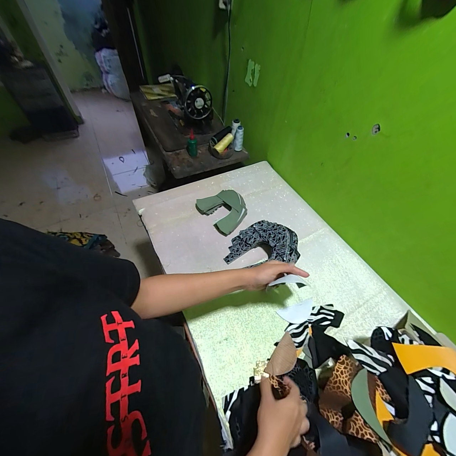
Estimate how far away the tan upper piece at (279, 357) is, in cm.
49.0
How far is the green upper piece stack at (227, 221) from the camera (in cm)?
74.0
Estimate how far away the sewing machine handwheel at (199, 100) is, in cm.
91.8
